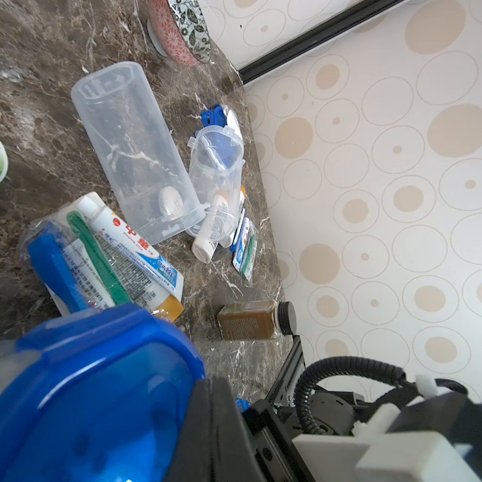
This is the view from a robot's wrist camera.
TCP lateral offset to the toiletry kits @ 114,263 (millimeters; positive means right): -71
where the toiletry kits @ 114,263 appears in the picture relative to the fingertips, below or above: above
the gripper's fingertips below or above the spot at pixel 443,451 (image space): above
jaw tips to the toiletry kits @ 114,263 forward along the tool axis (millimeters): 112
